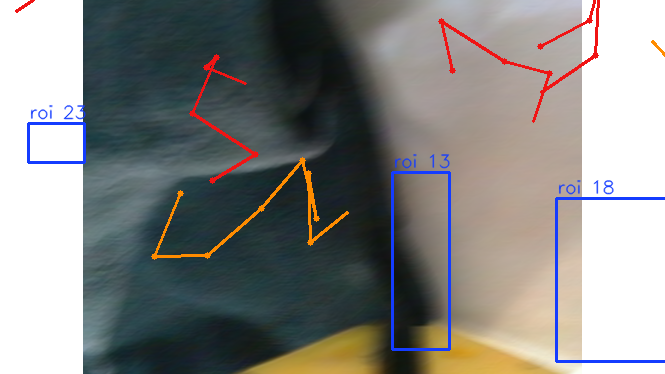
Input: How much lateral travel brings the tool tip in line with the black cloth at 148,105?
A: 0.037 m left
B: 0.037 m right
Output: A: 0.037 m left
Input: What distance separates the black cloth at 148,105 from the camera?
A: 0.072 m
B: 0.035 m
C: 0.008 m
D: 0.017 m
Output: A: 0.072 m
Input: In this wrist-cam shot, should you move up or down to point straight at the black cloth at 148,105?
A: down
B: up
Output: B: up
